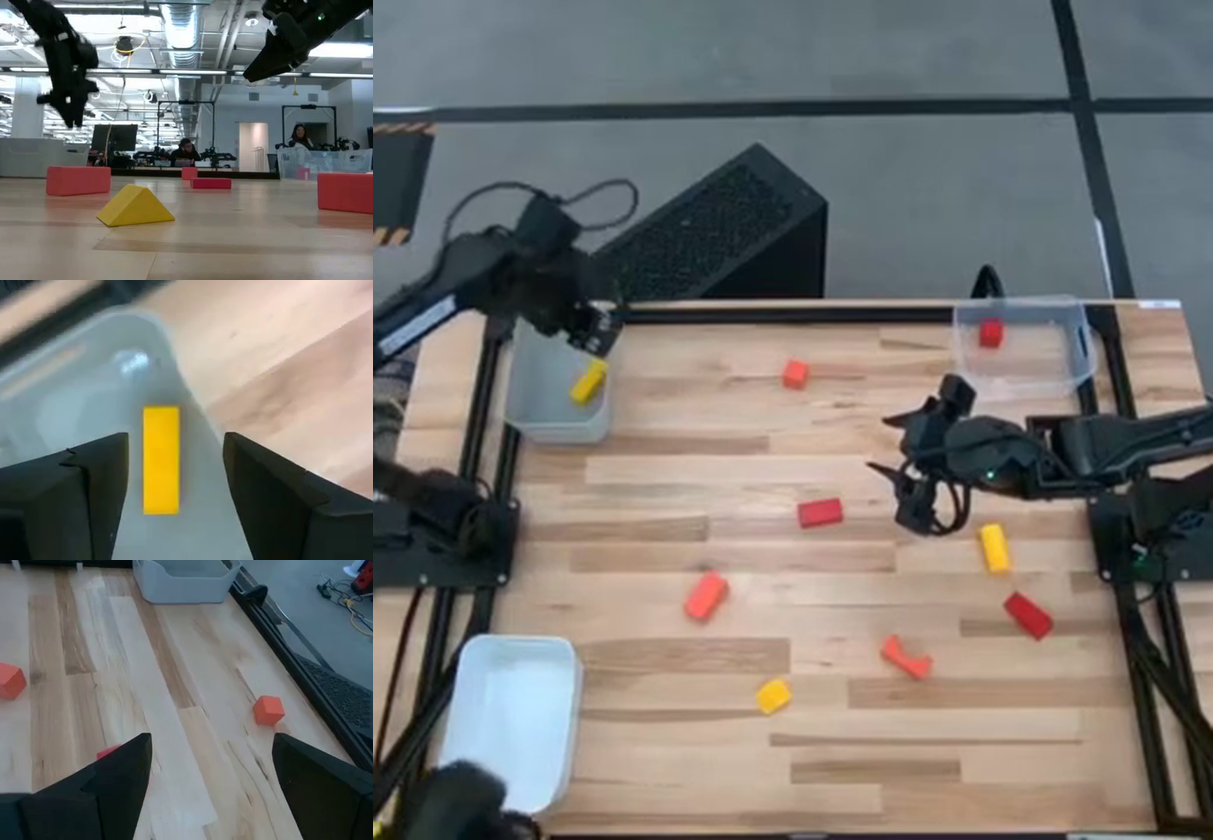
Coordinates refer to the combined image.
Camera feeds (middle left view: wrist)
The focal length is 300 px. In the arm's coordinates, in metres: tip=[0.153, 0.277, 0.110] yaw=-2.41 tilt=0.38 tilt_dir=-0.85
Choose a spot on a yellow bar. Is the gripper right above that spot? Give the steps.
Yellow bar: pixel (161, 456)
Going straight down, the gripper lands at: (164, 426)
Error right in the image ≈ -0.002 m
Error up in the image ≈ -0.021 m
Image right, in the arm's axes = (cos(yaw), sin(yaw)) = (cos(-2.41), sin(-2.41)) = (-0.744, -0.668)
Image up, in the arm's axes = (-sin(yaw), cos(yaw)) = (0.668, -0.744)
Move = error right * image right + error up * image up = -0.002 * (-0.744, -0.668) + (-0.021) * (0.668, -0.744) = (-0.013, 0.017) m
New position = tip + move = (0.153, 0.277) + (-0.013, 0.017) = (0.140, 0.294) m
Distance to move = sqrt((-0.013)^2 + 0.017^2) = 0.021 m
Lined up (within 0.02 m)? 0.021 >= 0.02, so no
